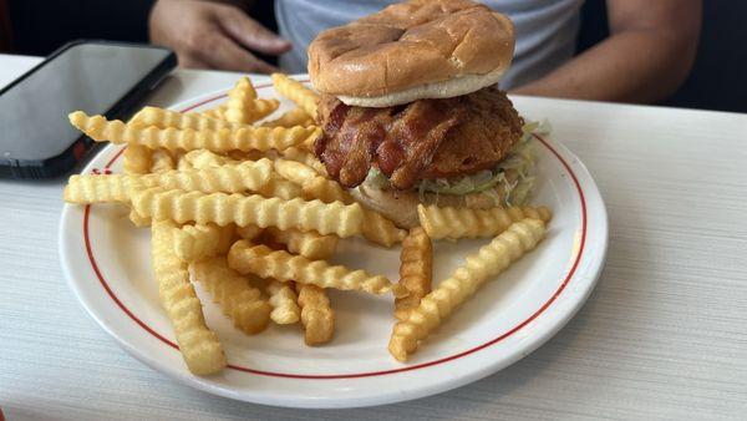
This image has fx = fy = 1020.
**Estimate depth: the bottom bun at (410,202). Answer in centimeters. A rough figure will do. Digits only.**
54

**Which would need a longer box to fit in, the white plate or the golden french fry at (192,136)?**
white plate

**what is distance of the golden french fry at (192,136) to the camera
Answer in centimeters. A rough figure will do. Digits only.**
52

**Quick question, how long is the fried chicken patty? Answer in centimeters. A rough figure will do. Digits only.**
11

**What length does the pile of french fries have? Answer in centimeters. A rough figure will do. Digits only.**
21

